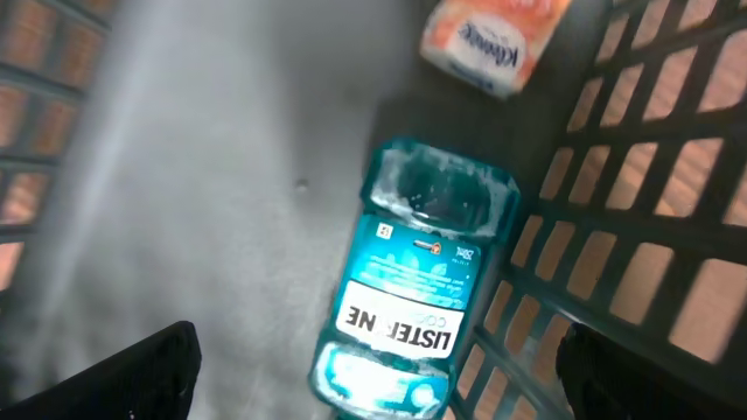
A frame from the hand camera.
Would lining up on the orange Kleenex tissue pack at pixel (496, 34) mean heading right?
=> Yep.
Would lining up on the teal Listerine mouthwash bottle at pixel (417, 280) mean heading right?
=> Yep.
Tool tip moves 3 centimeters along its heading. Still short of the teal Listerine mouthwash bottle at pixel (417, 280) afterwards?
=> Yep.
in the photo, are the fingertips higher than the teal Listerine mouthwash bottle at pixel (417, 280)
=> Nope.
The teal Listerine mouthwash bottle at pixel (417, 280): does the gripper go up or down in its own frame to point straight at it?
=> Down.
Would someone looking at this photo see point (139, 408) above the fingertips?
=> Nope.
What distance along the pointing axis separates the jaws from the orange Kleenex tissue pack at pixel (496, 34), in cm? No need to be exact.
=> 14 centimeters.
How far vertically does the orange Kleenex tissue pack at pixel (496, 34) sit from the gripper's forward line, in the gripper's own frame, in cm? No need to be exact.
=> Up by 7 centimeters.
